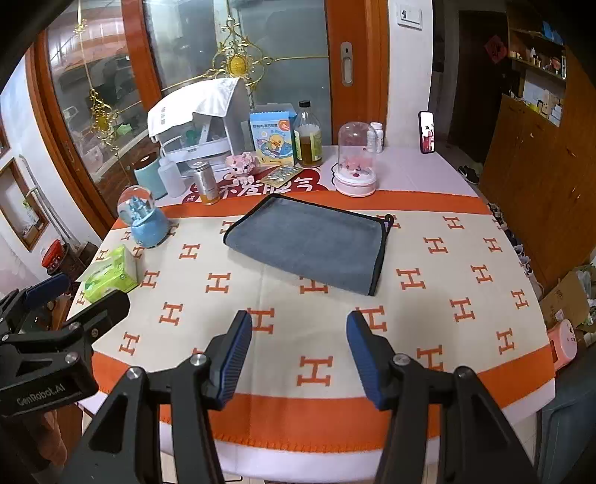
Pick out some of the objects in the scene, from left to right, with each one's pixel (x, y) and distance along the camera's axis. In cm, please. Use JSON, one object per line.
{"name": "glass dome", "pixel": [136, 203], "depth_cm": 41.8}
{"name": "blue snow globe", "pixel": [137, 208], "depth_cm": 42.2}
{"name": "white plastic bottle", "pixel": [168, 171], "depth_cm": 55.0}
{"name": "silver can", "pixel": [208, 189], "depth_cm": 52.7}
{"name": "pink pig figurine", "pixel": [240, 166], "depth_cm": 57.1}
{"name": "cardboard box", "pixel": [271, 124], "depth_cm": 55.9}
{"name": "brown liquid bottle", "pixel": [307, 135], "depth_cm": 55.1}
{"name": "gray towel", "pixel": [336, 248], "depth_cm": 41.6}
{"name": "glass dome", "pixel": [355, 175], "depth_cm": 50.2}
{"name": "white plastic bottle", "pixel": [378, 127], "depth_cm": 61.8}
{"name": "smartphone", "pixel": [425, 118], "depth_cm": 60.4}

